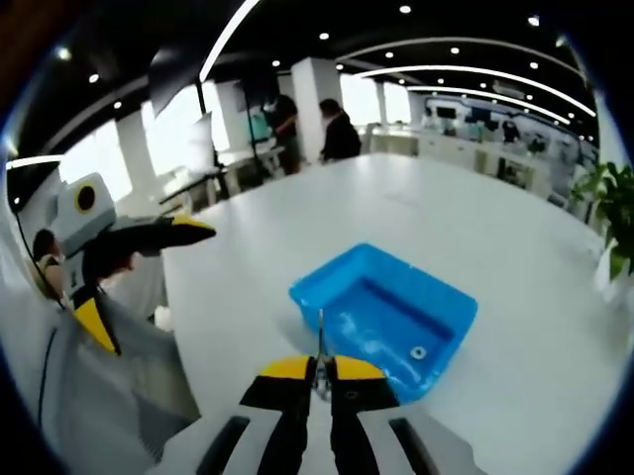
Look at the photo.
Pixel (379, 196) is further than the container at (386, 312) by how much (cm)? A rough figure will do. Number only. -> 30
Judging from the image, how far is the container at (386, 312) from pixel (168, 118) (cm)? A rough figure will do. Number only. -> 434
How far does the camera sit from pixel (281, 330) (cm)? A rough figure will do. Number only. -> 24
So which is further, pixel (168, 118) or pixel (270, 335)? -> pixel (168, 118)
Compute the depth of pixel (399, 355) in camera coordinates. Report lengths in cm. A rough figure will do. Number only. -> 19
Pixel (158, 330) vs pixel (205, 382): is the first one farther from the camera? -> Yes.
